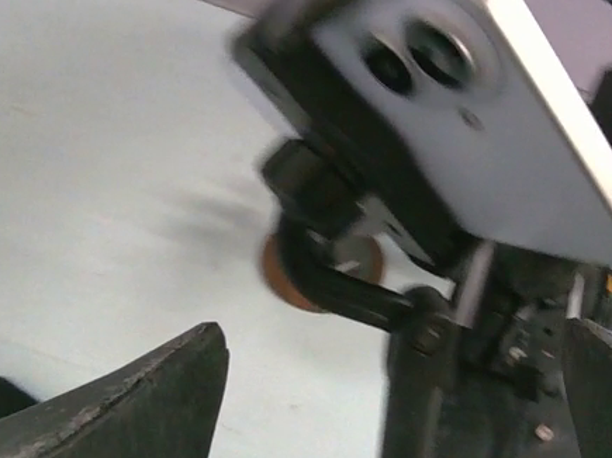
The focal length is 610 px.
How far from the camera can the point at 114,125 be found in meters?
0.55

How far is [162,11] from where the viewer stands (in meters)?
0.68

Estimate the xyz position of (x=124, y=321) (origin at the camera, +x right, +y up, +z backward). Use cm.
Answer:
(-11.8, -6.2, -41.9)

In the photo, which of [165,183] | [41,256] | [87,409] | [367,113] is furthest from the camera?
[165,183]

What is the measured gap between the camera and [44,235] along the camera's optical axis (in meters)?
0.46

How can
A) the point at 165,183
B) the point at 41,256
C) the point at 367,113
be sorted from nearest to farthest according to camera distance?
the point at 367,113 → the point at 41,256 → the point at 165,183

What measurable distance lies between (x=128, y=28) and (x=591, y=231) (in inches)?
24.41

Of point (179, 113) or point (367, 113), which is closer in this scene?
point (367, 113)

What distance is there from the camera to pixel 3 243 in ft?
1.49

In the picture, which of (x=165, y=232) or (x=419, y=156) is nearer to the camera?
(x=419, y=156)

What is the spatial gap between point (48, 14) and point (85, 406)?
641 millimetres

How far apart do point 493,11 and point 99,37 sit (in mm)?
615

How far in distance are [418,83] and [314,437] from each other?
0.994 feet

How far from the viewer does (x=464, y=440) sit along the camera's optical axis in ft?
1.23

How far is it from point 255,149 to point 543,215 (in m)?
0.44

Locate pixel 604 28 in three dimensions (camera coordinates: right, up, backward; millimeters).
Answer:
(317, 215, -613)

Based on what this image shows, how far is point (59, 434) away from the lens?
0.09 m

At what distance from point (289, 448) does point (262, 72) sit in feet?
0.94

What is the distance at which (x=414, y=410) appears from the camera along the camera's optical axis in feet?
0.60

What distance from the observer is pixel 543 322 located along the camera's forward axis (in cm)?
42.8

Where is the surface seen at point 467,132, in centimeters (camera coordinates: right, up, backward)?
(3.2, 1.9, -11.6)

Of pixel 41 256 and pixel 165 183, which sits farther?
pixel 165 183

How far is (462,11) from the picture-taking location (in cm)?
8.9
